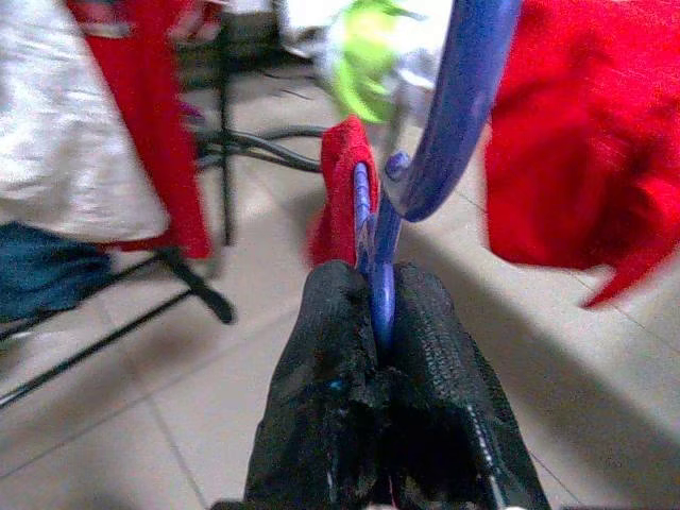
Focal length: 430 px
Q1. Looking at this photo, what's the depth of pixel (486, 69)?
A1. 0.049 m or so.

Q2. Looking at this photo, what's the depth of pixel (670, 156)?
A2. 0.273 m or so.

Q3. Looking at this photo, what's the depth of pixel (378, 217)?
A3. 0.075 m or so.

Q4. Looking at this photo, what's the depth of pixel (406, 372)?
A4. 0.063 m or so.

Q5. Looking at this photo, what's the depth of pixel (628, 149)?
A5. 0.292 m or so.

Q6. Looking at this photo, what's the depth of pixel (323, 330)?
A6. 0.066 m or so.

